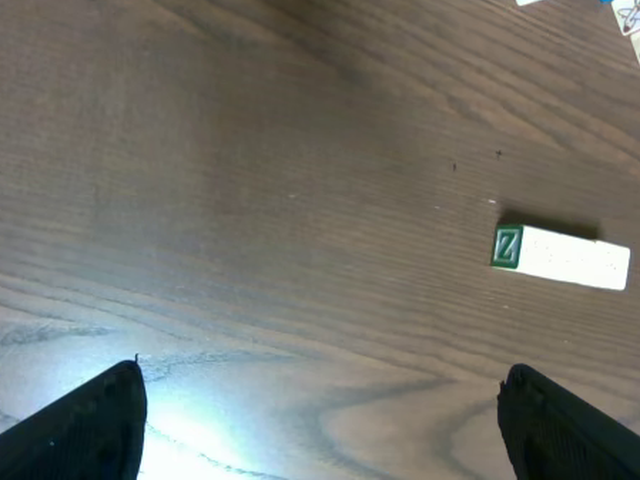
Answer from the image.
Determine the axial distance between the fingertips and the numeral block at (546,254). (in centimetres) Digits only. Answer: 19.4
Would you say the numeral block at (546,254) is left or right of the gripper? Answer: right
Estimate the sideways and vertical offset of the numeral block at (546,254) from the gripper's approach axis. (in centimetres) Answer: 14.7 to the right, 7.9 down
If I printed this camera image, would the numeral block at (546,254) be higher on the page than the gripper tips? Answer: yes
